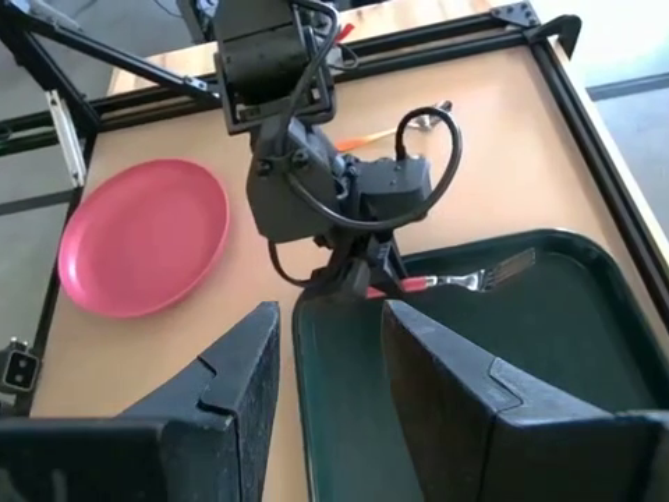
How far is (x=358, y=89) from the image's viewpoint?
0.780 metres

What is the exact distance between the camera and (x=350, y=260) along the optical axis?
36.5 cm

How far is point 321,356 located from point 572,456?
47.5cm

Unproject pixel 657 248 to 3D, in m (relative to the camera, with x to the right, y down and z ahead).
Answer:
(0.363, -0.002, 0.538)

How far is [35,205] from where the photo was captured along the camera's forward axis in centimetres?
215.1

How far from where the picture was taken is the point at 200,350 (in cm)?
56.3

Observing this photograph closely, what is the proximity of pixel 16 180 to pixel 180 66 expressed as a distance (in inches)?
78.08

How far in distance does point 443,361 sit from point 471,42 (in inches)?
32.13

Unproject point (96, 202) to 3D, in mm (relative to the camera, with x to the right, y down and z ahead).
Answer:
(-372, -75, 682)

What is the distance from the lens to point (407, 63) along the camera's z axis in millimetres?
784

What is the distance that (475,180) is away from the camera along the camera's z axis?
0.640 meters

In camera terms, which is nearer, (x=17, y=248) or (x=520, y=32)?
(x=520, y=32)

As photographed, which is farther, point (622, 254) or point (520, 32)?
point (520, 32)

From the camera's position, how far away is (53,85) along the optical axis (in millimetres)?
720

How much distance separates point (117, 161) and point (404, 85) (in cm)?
51.7

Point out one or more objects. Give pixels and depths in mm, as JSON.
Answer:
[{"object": "fork", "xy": [459, 282], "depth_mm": 532}]

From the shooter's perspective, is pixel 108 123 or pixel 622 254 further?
pixel 108 123

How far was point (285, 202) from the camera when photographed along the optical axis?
29.1 centimetres
